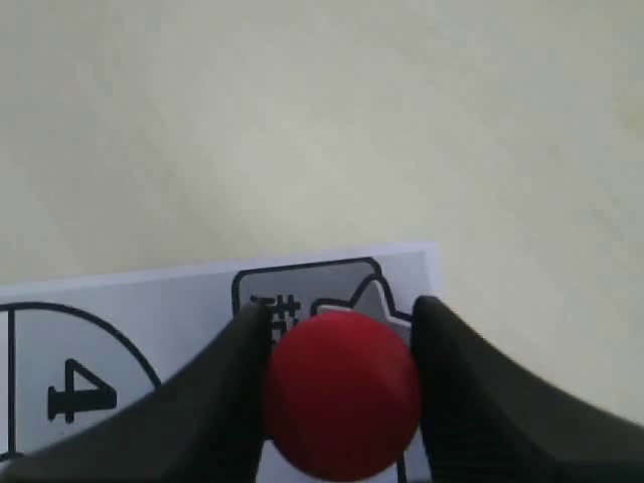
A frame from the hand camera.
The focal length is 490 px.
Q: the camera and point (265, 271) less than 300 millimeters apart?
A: Yes
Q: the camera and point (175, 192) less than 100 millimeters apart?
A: No
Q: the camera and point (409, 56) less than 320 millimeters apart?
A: Yes
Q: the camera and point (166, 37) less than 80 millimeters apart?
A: No
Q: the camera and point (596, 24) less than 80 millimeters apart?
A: No
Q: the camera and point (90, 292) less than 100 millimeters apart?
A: No
